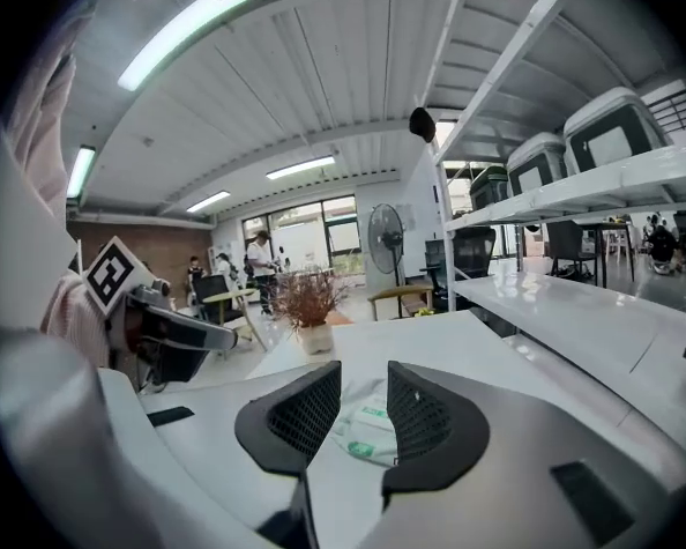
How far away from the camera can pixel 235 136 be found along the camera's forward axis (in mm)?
2009

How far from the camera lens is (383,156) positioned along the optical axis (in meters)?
3.172

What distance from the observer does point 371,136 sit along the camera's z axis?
2.508m

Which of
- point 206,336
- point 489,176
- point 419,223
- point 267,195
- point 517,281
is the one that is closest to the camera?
point 206,336

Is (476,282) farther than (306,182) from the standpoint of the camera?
No

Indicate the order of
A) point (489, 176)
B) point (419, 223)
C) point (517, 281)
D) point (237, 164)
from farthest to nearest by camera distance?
point (419, 223)
point (237, 164)
point (517, 281)
point (489, 176)

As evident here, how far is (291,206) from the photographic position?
4.553 metres

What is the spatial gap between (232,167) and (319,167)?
1716 millimetres

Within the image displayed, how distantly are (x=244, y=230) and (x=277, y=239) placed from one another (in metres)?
1.133

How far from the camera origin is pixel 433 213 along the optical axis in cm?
386.8

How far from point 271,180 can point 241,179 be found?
0.673 m

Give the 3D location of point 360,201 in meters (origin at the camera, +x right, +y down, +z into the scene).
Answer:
(0.427, -1.829, 4.168)

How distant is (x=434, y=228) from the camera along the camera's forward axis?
3879mm

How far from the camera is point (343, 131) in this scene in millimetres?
2198

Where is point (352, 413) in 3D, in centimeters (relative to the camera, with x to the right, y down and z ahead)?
(1.0, 19.6, 20.7)

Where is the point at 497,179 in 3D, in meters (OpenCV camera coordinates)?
(0.716, -0.461, 0.581)

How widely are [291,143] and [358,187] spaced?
7.082 feet

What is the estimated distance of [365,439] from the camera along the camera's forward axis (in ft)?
0.543

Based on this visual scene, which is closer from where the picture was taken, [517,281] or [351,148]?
[517,281]

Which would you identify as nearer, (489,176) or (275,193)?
(489,176)

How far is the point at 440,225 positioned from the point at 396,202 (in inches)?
49.00

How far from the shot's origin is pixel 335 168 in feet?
11.657

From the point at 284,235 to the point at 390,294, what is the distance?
4.452 metres
